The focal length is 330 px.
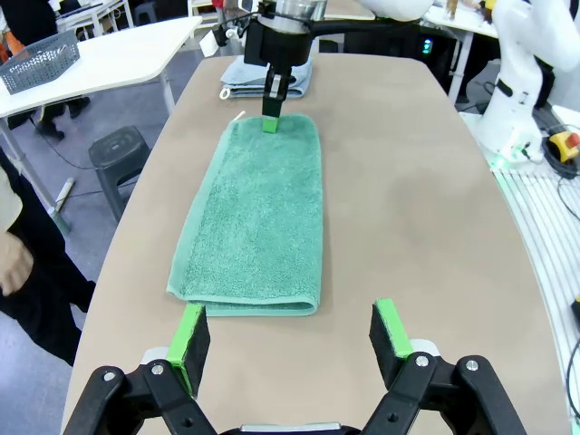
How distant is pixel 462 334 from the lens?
32.6 cm

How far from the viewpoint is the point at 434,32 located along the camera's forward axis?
2.093 metres

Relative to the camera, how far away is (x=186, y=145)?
1.801 ft

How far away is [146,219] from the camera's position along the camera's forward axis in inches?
17.59

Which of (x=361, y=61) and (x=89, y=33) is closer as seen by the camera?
(x=361, y=61)

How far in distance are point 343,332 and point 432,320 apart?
10.6 cm

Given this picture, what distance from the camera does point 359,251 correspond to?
1.320 feet

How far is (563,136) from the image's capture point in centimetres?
69.2

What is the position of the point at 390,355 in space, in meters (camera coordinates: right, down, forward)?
(0.036, 0.047, 0.108)

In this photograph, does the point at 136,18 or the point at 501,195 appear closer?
the point at 501,195

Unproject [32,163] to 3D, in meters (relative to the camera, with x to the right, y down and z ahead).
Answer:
(-2.038, -0.478, 2.016)

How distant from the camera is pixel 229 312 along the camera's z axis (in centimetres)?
35.5

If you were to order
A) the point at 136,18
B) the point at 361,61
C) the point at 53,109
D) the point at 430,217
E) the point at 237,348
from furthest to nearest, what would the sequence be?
1. the point at 136,18
2. the point at 53,109
3. the point at 361,61
4. the point at 430,217
5. the point at 237,348

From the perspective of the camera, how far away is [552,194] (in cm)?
65.1

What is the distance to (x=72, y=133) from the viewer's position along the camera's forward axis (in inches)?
87.24

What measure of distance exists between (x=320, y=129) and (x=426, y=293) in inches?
13.32

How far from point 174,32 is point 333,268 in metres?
1.108

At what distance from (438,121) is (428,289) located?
1.229 ft

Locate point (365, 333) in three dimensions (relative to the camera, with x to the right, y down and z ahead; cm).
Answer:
(8.3, 11.8, 33.7)

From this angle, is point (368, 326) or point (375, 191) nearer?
point (368, 326)

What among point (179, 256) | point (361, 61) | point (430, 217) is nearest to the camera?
point (179, 256)

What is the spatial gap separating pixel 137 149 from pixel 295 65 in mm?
1127

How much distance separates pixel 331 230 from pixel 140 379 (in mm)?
351
